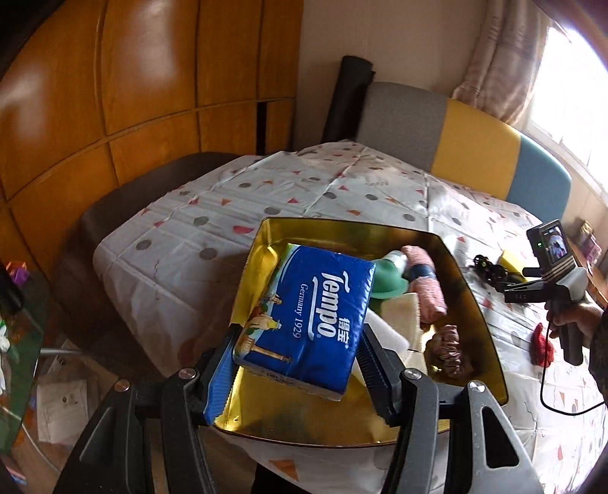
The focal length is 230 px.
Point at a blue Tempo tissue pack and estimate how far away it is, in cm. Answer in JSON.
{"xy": [315, 312], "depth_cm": 10.3}
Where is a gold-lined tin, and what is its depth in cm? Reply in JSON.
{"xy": [469, 317], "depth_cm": 23.1}
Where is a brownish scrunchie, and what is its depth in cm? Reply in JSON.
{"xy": [448, 342], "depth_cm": 20.8}
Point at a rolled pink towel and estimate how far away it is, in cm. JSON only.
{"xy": [426, 281], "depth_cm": 26.1}
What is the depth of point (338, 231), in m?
0.341
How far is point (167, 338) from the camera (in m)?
0.233
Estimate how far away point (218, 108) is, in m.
0.795
